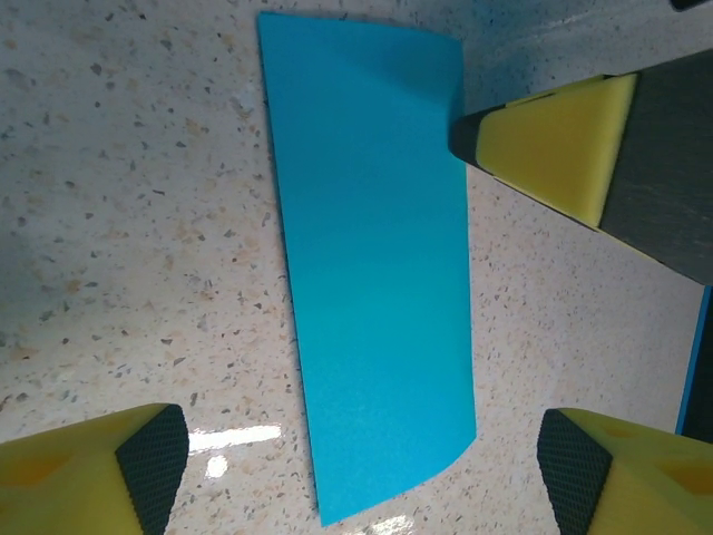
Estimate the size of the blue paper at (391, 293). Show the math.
Real size ~ 20.6 cm
Edge pixels: (357, 23), (415, 484)
Size in pixels = sqrt((415 - 357)**2 + (484 - 23)**2) = 465 px
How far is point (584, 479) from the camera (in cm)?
7.5
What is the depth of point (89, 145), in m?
0.110
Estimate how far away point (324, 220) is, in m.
0.155
